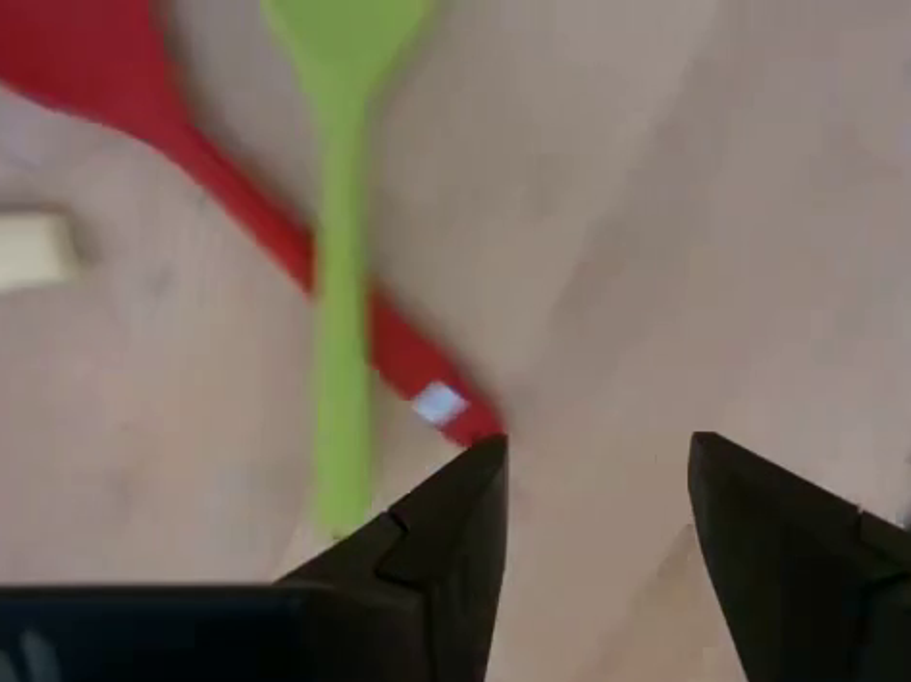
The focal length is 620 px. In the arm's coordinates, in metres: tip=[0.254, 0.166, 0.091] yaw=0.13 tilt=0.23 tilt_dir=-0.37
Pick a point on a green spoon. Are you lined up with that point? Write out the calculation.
Green spoon: pixel (345, 230)
Spot straight below the gripper: (508, 270)
Error right in the picture ≈ -0.046 m
Error up in the picture ≈ 0.018 m
Picture right, in the arm's axes = (cos(yaw), sin(yaw)) = (cos(0.13), sin(0.13)) = (0.992, 0.130)
Picture up, in the arm's axes = (-sin(yaw), cos(yaw)) = (-0.130, 0.992)
Move = error right × picture right + error up × picture up = -0.046 × (0.992, 0.130) + 0.018 × (-0.130, 0.992) = (-0.048, 0.012) m
Target = tip + move = (0.254, 0.166) + (-0.048, 0.012) = (0.206, 0.178) m
Distance to move = √((-0.048)² + 0.012²) = 0.049 m
Lined up (within 0.02 m)? 0.049 ≥ 0.02, so no
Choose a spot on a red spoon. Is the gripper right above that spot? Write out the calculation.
Red spoon: pixel (220, 176)
Spot straight below the gripper: (508, 270)
Error right in the picture ≈ -0.077 m
Error up in the picture ≈ 0.033 m
Picture right, in the arm's axes = (cos(yaw), sin(yaw)) = (cos(0.13), sin(0.13)) = (0.992, 0.130)
Picture up, in the arm's axes = (-sin(yaw), cos(yaw)) = (-0.130, 0.992)
Move = error right × picture right + error up × picture up = -0.077 × (0.992, 0.130) + 0.033 × (-0.130, 0.992) = (-0.081, 0.023) m
Target = tip + move = (0.254, 0.166) + (-0.081, 0.023) = (0.173, 0.189) m
Distance to move = √((-0.081)² + 0.023²) = 0.084 m
Lined up (within 0.02 m)? 0.084 ≥ 0.02, so no
